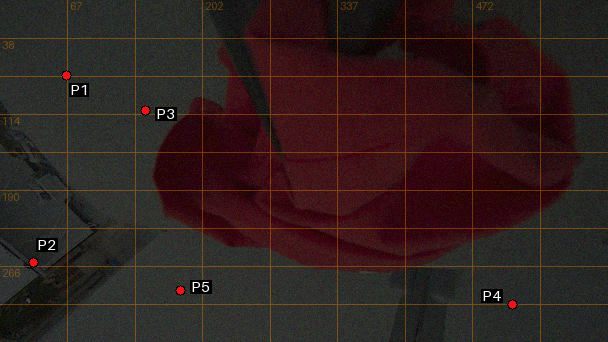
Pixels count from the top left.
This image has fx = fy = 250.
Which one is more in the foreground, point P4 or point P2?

point P4

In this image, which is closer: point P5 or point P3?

point P3

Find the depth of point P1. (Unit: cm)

29.0 cm

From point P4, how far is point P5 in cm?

76.3 cm

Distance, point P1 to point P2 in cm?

369.9 cm

